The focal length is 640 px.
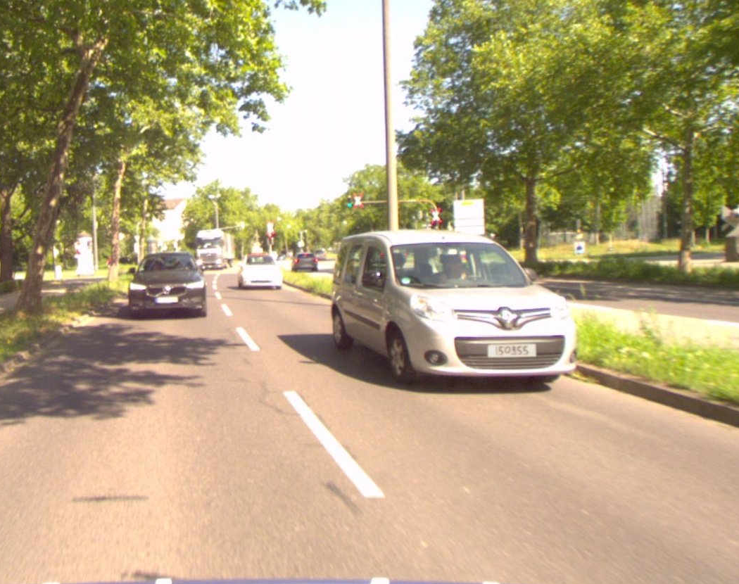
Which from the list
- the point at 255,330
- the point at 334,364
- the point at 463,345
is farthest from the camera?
the point at 255,330

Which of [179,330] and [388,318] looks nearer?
[388,318]

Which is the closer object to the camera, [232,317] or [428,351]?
[428,351]

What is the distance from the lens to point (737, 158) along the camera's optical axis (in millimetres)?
31452

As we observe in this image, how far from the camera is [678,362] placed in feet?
28.6

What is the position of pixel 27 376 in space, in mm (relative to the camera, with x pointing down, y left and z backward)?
(1231, 4715, -8128)

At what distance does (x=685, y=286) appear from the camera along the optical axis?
26050mm

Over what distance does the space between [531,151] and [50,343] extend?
3033cm

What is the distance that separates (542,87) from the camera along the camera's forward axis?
2946cm

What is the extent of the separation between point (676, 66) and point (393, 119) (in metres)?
12.6

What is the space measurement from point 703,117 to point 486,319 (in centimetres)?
2120

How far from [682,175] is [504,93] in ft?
28.3

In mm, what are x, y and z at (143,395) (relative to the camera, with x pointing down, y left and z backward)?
(1253, 2632, -7240)

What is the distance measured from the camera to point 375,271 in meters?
10.3

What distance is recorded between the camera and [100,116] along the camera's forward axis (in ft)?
56.6

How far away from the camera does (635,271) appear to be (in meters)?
31.7

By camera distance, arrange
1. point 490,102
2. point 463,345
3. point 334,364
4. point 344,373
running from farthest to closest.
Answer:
point 490,102, point 334,364, point 344,373, point 463,345

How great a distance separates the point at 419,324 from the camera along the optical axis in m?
8.13

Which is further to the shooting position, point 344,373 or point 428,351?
point 344,373

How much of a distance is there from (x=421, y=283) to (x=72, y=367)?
5.35 meters

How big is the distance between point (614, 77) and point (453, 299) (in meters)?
21.3

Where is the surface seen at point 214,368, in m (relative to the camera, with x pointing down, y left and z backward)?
(1.11, 2.21, -9.05)

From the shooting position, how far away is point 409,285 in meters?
10.2
